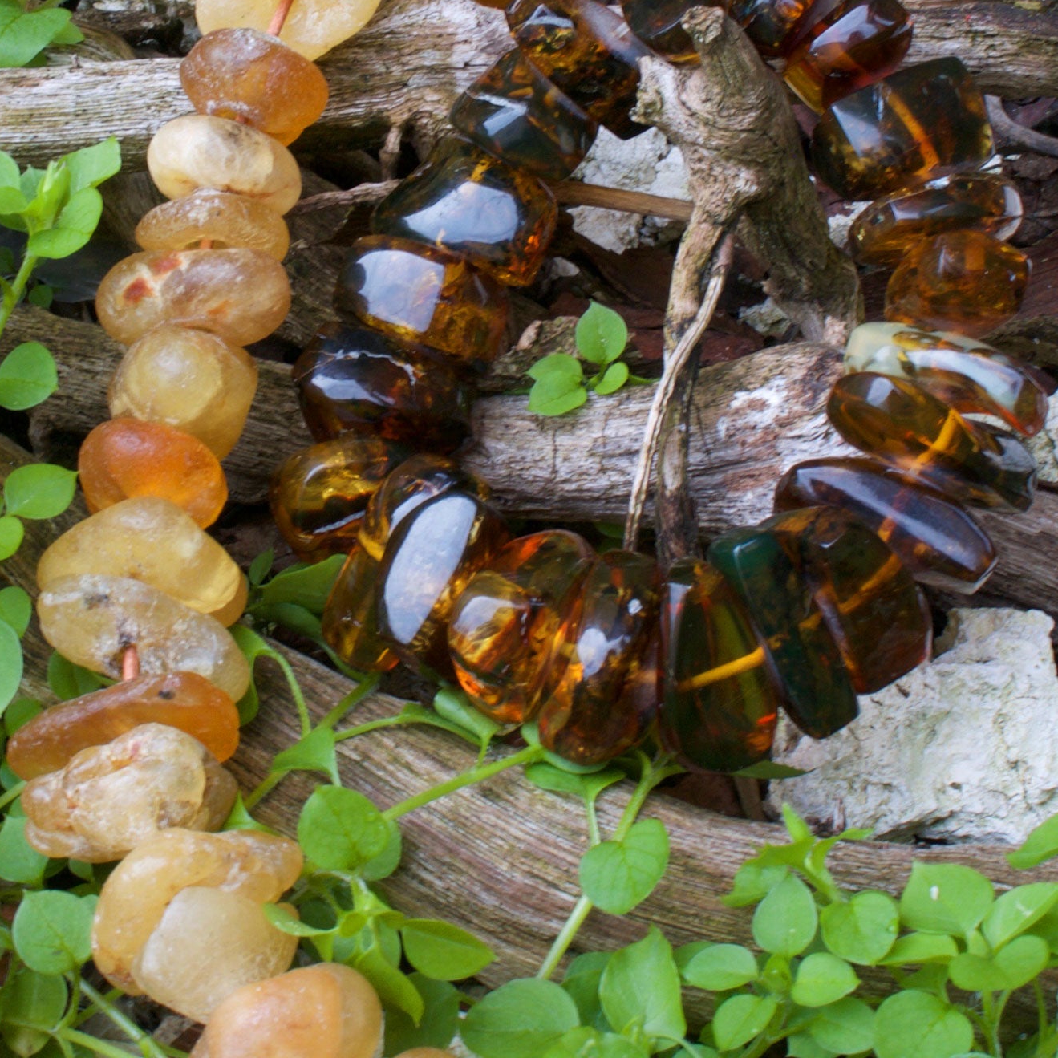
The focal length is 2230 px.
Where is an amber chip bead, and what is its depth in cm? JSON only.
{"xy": [512, 620], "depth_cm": 19.1}
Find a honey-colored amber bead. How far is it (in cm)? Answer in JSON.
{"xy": [126, 715], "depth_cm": 18.6}
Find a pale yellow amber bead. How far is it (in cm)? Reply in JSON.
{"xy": [150, 556], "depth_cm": 19.5}
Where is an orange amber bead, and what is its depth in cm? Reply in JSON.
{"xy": [150, 468], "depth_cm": 20.0}
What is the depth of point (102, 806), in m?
0.180
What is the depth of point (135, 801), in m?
0.181
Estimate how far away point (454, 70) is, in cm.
23.6
